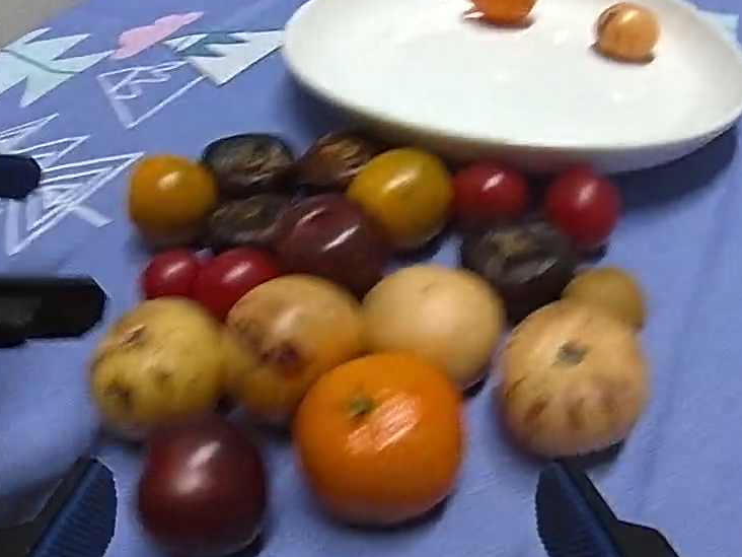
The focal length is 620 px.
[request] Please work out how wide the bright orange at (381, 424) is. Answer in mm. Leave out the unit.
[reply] 43
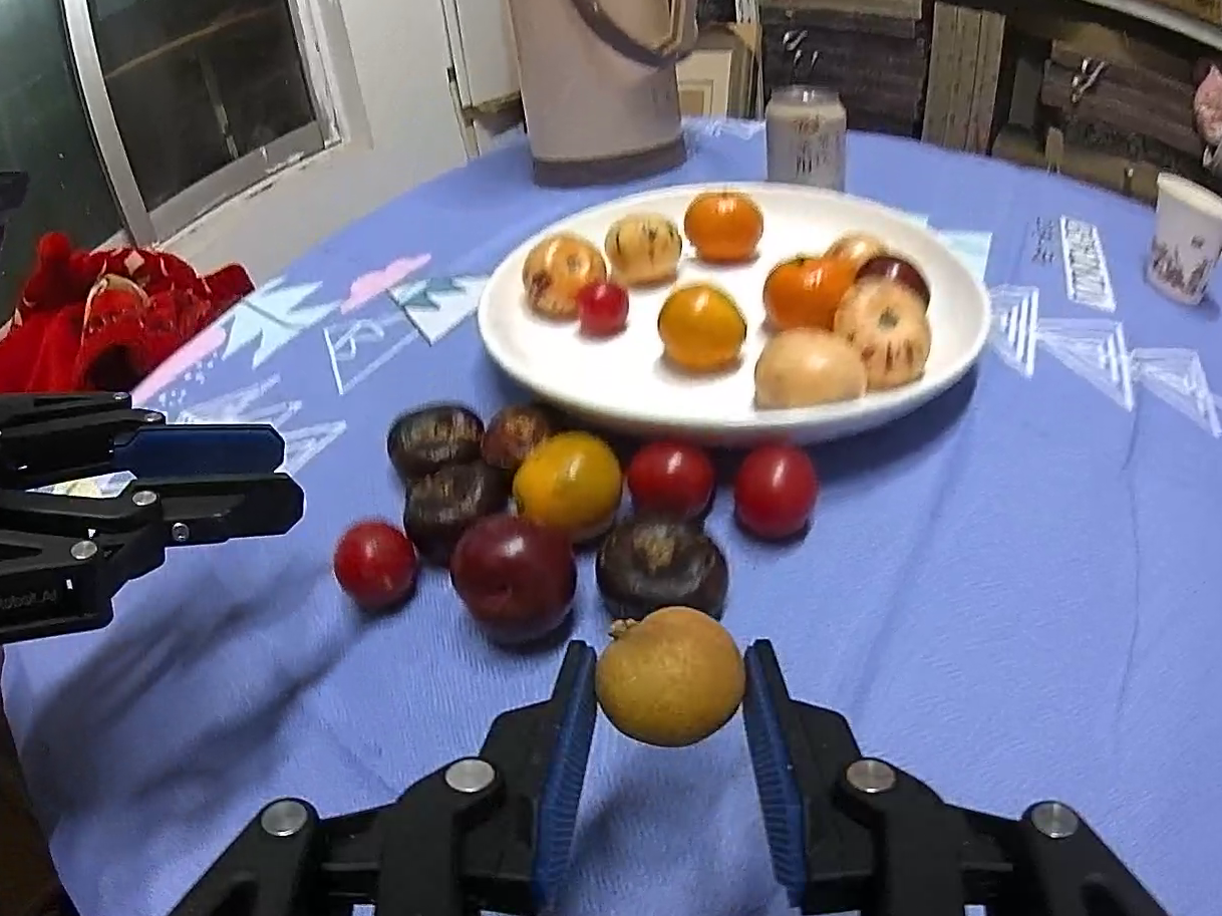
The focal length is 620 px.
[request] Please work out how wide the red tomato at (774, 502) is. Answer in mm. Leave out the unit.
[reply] 29
